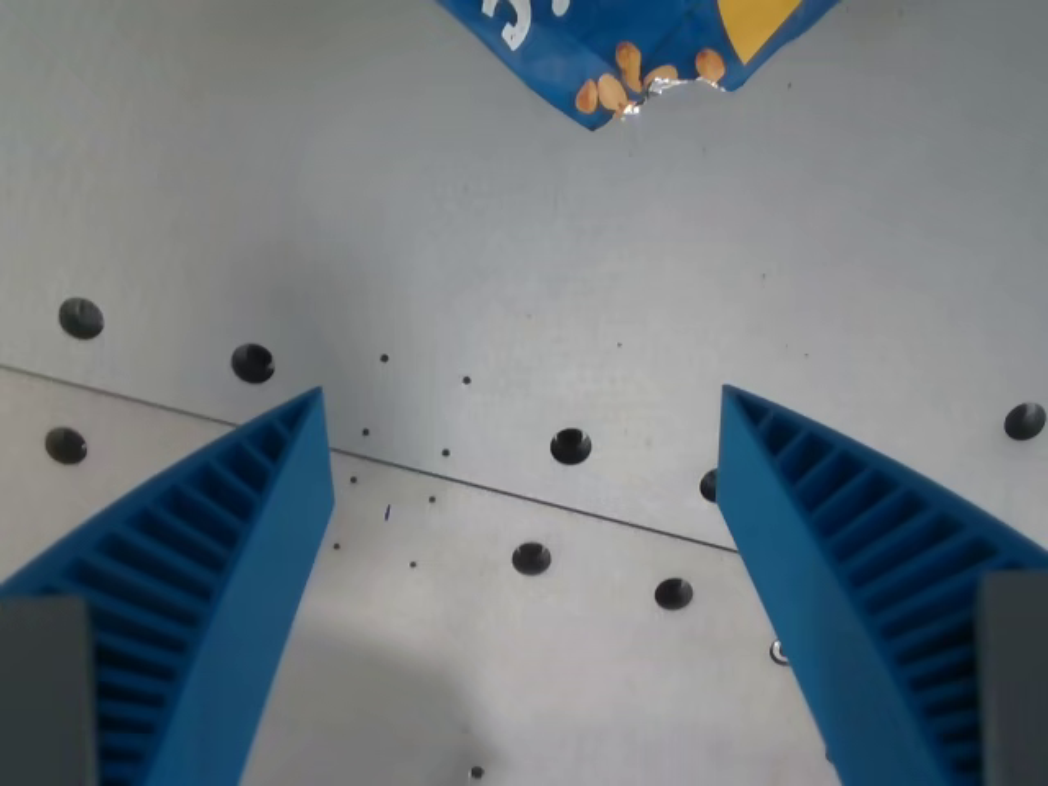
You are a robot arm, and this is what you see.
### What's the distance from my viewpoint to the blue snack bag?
341mm

